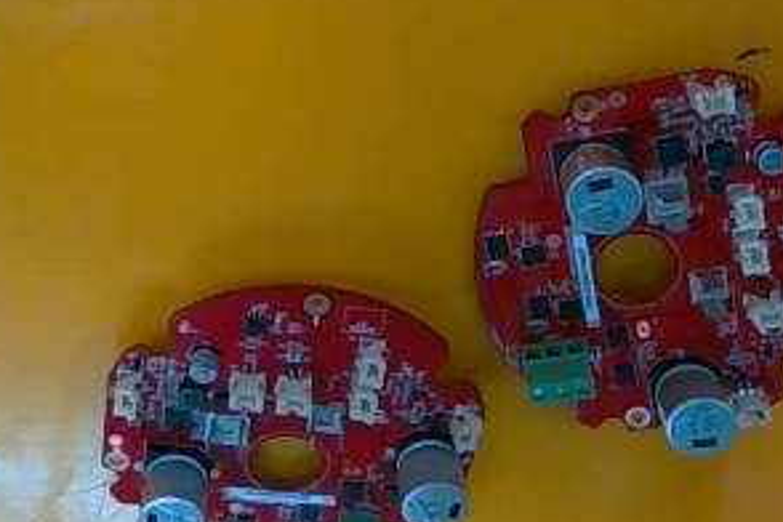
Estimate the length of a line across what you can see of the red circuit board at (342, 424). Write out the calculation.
Actual size ≈ 9.1 cm
Edges: (105, 424), (480, 424)
Apparent size = 480 − 105 = 375 px
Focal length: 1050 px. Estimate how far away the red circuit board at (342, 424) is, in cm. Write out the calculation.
Distance = focal length × actual size / apparent size = 1050 × 9.1 / 375 = 25.5 cm
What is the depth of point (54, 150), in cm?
24.2
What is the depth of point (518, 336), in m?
0.255
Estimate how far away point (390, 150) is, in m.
0.244
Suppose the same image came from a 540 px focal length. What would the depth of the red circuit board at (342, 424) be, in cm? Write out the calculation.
Distance = focal length × actual size / apparent size = 540 × 9.1 / 375 = 13.1 cm
